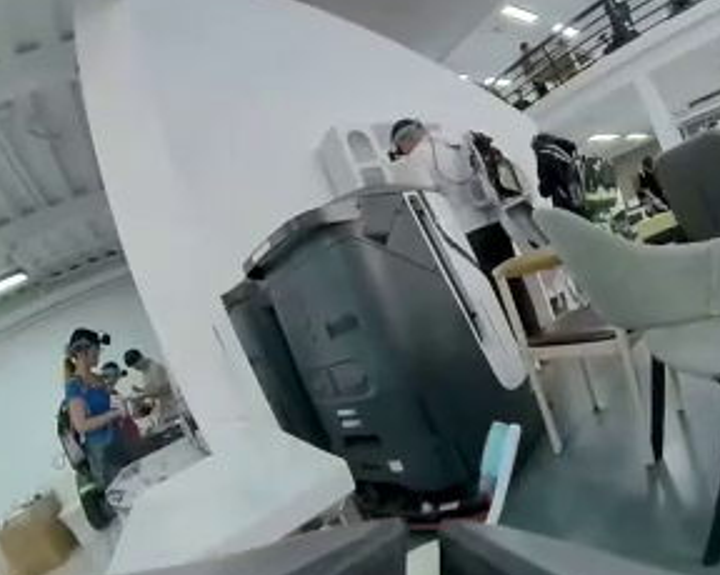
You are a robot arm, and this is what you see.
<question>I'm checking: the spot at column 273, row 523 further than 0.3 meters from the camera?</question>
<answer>yes</answer>
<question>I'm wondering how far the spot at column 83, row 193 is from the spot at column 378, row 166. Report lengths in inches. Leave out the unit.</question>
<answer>102</answer>
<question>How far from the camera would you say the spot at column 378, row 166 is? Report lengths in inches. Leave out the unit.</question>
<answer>101</answer>
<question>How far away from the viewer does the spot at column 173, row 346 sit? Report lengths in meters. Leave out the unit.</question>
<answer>1.25</answer>
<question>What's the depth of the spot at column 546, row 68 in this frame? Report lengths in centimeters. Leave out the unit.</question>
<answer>540</answer>
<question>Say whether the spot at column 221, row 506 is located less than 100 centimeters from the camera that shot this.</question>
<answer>yes</answer>
